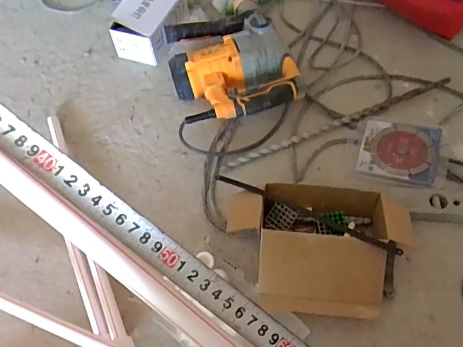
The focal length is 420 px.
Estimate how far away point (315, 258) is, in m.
0.592
